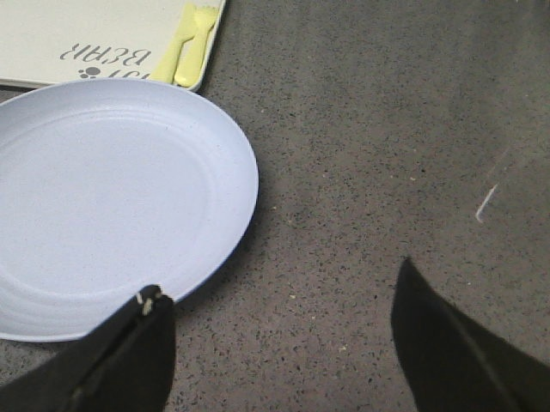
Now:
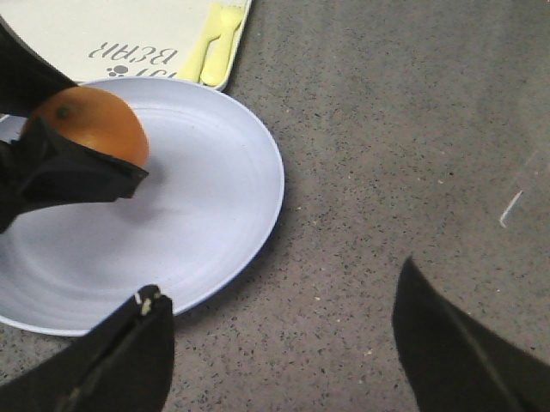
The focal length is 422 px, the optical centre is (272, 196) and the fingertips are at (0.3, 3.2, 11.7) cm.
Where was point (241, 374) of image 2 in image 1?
[217, 374]
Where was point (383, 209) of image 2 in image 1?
[357, 207]
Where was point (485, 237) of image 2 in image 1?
[456, 232]
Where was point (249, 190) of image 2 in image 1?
[224, 190]
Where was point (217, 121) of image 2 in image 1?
[191, 122]
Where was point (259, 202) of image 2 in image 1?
[234, 202]
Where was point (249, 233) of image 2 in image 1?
[223, 233]
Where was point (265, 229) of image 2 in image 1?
[239, 229]
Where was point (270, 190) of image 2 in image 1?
[244, 190]
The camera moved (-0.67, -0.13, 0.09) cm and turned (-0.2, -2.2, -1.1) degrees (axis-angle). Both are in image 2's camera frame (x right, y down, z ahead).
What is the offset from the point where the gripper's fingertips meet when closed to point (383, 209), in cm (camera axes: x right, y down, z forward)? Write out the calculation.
In image 1: (357, 207)
Lens distortion: small
With the camera's turn undone = (357, 207) rotated by (0.2, 2.2, 1.1) degrees = (374, 207)
Parallax in x = 374 - 383 = -9 px, too small to triangulate
Estimated depth ≈ 32.2 cm
Right of the camera = (x - centre x) * depth / focal length = (383 - 272) * 32.2 / 422 = 8.5 cm
Down from the camera = (y - centre y) * depth / focal length = (209 - 196) * 32.2 / 422 = 1.0 cm
From the fingertips = (right, down, depth) - fingertips = (8.5, 1.0, 32.2) - (0.3, 3.2, 11.7) = (8.2, -2.2, 20.5) cm
Between the fingers? no
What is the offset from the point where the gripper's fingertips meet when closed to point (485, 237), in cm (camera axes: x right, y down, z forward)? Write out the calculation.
In image 1: (456, 232)
Lens distortion: small
With the camera's turn undone = (456, 232) rotated by (0.2, 2.2, 1.1) degrees = (475, 235)
Parallax in x = 475 - 485 = -10 px
Pixels from centre = 475 - 272 = 203 px
Depth = (focal length * move right - pixels from centre * move ahead) / parallax = (422 * (-0.67) - 203 * 0.09) / (-10) = (-282.74 - 18.27) / (-10) = -301.01 / (-10) = 30.1 cm
Right of the camera = (x - centre x) * depth / focal length = (485 - 272) * 30.1 / 422 = 15.2 cm
Down from the camera = (y - centre y) * depth / focal length = (237 - 196) * 30.1 / 422 = 2.9 cm
From the fingertips = (right, down, depth) - fingertips = (15.2, 2.9, 30.1) - (0.3, 3.2, 11.7) = (14.9, -0.3, 18.4) cm
Between the fingers? no
